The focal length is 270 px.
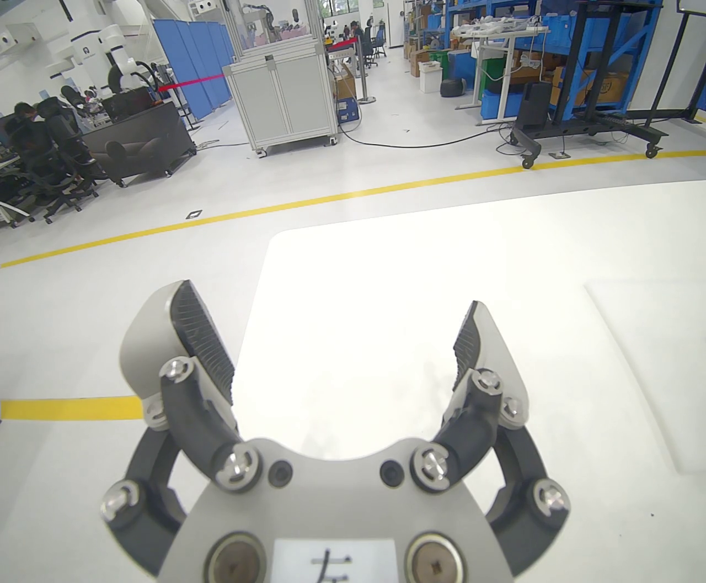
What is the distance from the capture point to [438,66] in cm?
377.4

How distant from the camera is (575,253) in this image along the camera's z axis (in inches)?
13.27

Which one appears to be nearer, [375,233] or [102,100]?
[375,233]

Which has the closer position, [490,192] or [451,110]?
[490,192]

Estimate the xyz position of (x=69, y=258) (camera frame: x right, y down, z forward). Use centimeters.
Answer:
(-242.8, -30.5, 218.0)

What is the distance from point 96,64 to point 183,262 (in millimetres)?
2989

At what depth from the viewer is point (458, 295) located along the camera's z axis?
32.3cm

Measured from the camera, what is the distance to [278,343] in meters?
0.318

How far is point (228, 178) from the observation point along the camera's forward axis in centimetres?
277.0

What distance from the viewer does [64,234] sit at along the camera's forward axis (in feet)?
8.521

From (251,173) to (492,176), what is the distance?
2276 mm

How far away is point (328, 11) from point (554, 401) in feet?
28.663

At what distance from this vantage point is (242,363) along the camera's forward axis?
1.005ft

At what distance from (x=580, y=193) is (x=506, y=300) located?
29.7 cm

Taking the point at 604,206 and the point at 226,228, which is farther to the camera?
the point at 226,228

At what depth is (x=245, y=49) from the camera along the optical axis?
2360 mm

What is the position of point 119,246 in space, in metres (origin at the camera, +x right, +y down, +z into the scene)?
(-1.886, -0.388, 2.137)
